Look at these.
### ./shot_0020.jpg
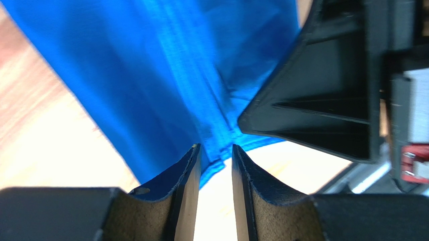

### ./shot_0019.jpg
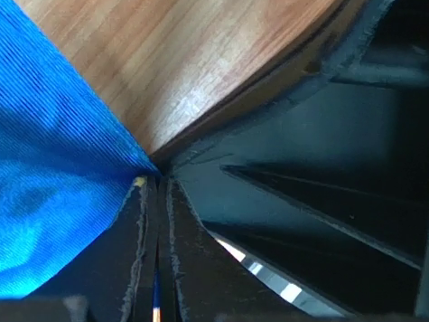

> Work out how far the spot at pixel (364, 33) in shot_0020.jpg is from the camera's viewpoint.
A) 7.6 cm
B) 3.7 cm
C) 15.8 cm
A
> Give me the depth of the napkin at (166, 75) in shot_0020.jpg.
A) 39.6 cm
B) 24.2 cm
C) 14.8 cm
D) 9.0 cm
C
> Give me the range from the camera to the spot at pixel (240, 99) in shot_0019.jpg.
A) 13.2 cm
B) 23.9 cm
A
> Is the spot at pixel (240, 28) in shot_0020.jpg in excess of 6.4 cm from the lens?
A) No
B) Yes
B
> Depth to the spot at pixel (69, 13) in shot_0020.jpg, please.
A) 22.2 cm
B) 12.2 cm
B
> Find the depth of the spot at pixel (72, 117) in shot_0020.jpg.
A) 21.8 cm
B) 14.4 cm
B
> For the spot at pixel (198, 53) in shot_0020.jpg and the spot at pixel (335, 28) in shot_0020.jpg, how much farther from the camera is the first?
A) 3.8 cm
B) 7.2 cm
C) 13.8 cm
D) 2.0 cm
B
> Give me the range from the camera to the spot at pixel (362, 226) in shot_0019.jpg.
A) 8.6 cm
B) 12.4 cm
B
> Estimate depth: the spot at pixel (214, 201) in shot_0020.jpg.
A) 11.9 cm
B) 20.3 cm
B
